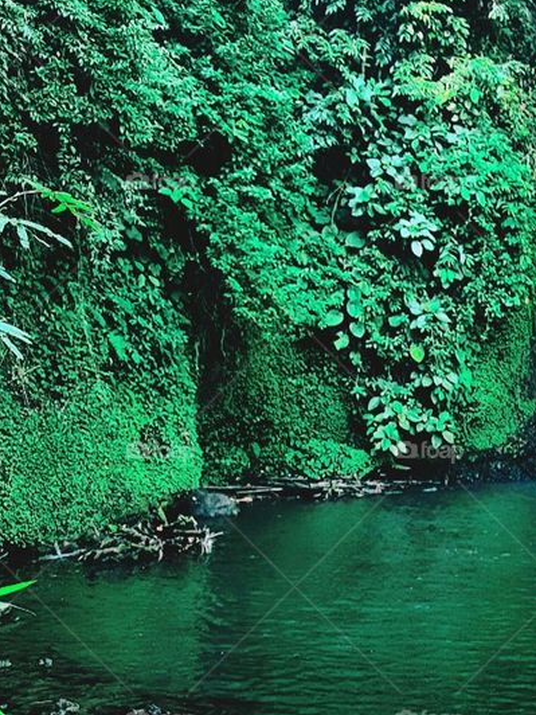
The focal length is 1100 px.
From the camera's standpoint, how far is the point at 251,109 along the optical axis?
11.7 m

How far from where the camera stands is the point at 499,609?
730 centimetres

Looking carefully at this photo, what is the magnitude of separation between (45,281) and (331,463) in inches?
173

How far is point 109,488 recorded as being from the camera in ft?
32.0

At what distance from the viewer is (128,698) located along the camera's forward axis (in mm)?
5935

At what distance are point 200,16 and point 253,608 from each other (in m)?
6.44

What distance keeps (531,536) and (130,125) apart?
4903mm

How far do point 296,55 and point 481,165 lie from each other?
8.36 ft

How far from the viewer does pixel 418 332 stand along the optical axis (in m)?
12.8

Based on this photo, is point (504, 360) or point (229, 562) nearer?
point (229, 562)

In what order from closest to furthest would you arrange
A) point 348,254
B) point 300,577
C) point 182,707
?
1. point 182,707
2. point 300,577
3. point 348,254

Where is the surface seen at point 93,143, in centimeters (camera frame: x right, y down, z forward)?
(-143, -179, 949)

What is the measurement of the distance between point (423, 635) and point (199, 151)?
6401 millimetres

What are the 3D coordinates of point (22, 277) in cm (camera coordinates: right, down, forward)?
(-197, -65, 928)

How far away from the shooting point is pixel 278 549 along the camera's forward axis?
9.58 metres

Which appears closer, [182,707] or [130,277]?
[182,707]

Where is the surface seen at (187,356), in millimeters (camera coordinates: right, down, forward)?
(-783, -4, 11231)

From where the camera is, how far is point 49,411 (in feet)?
30.9

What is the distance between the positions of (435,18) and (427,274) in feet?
10.7

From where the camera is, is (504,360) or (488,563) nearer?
(488,563)

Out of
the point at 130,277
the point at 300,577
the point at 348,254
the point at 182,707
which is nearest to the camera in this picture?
the point at 182,707

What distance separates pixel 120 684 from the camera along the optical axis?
6.16m

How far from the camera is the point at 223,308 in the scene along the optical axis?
11818mm
